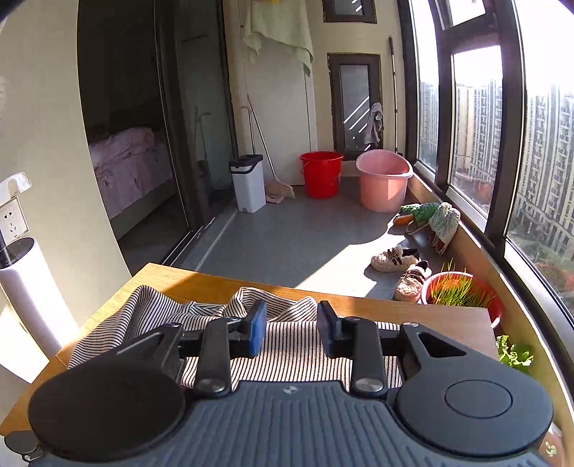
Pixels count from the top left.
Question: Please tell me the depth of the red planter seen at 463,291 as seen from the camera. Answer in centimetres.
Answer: 87.1

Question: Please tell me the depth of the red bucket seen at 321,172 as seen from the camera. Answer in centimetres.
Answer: 199.6

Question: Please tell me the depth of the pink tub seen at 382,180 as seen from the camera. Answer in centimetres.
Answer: 169.1

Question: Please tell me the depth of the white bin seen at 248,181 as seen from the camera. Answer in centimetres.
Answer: 185.9

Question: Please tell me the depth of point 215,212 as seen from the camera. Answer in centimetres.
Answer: 197.1

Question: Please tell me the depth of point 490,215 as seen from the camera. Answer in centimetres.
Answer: 94.3

